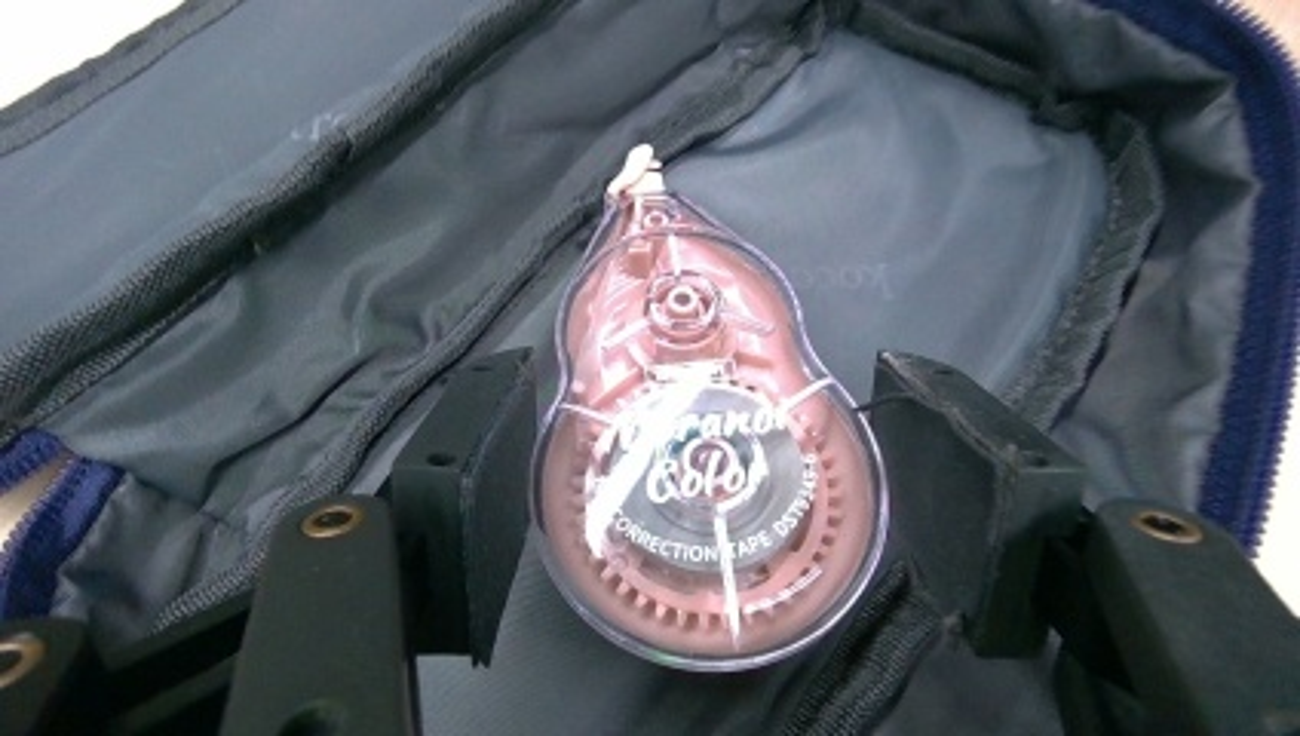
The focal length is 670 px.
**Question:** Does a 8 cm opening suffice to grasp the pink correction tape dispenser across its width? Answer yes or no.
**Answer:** Yes.

